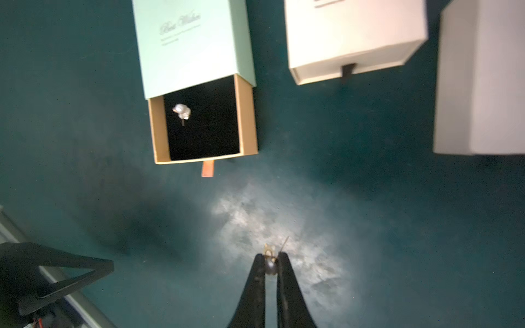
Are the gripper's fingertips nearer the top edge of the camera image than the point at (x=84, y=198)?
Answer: no
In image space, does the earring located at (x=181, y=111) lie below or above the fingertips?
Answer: above
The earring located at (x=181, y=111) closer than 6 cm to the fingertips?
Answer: no
